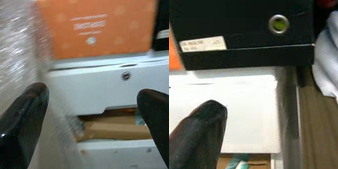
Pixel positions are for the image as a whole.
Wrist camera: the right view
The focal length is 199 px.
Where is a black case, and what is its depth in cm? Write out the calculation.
Position in the image: (242, 20)
Edge pixels: (171, 28), (315, 28)
Apparent span = 315 - 171 = 144 px
True span ~ 19.4 cm
Depth = focal length * true span / apparent span = 199 * 19.4 / 144 = 26.8 cm
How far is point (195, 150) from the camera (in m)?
0.064
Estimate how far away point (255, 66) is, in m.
0.288
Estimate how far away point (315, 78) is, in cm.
35.0
